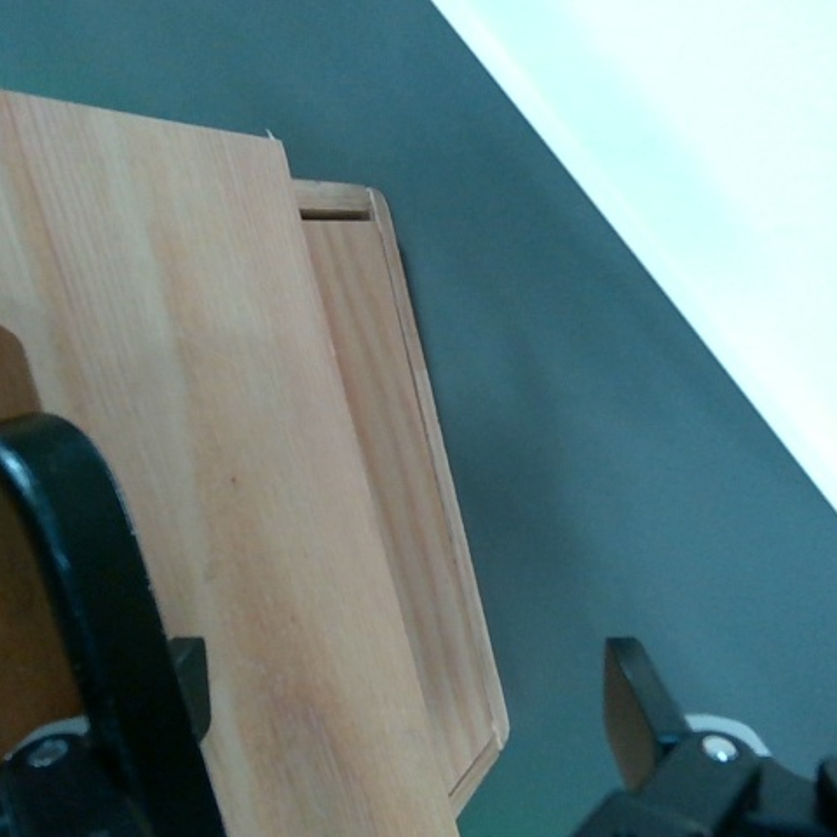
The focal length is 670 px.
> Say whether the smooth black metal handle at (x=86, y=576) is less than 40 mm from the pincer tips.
Nope
